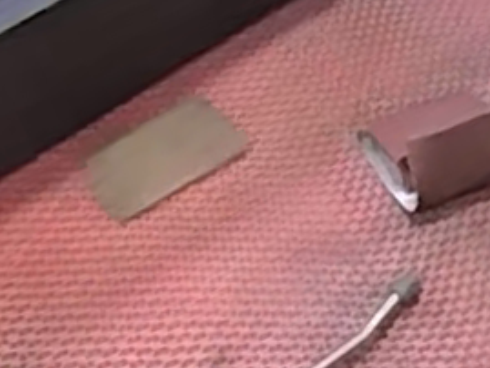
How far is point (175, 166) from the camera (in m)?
0.531
